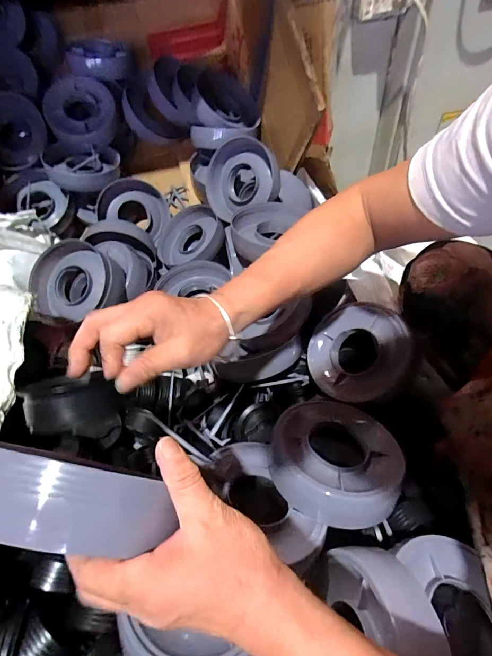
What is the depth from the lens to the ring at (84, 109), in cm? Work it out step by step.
Opposite edges: (79, 76), (79, 152)
True size across the line of sight ≈ 16.2 cm
Size in the image = 152 - 76 = 76 px
Focal length ≈ 340 px
Distance from the camera = focal length * true size / size in the image = 340 * 16.2 / 76 = 72.5 cm
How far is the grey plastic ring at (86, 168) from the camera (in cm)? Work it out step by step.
Opposite edges: (45, 172), (120, 160)
True size across the line of sight ≈ 16.4 cm
Size in the image = sqrt((120 - 45)^2 + (172 - 160)^2) = 76 px
Distance from the camera = focal length * true size / size in the image = 340 * 16.4 / 76 = 73.4 cm
